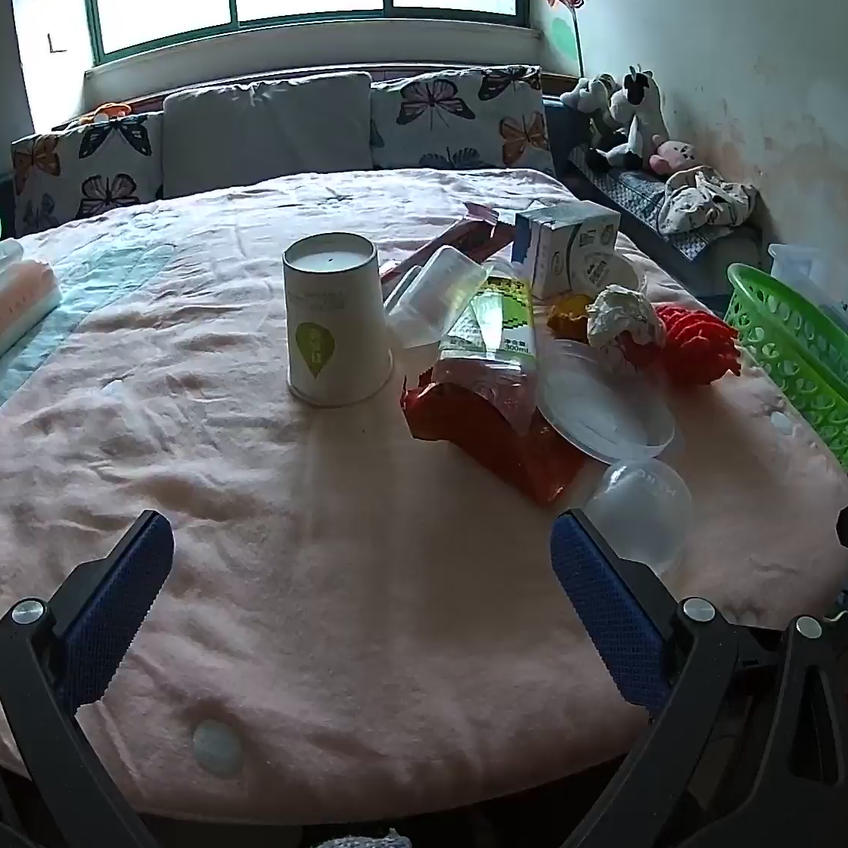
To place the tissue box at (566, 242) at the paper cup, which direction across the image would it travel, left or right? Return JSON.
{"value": "left"}
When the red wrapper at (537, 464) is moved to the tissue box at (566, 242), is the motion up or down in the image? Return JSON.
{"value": "up"}
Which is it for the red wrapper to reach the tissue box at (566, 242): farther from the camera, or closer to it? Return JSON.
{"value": "farther"}
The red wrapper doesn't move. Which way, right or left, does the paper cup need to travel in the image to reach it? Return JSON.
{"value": "right"}
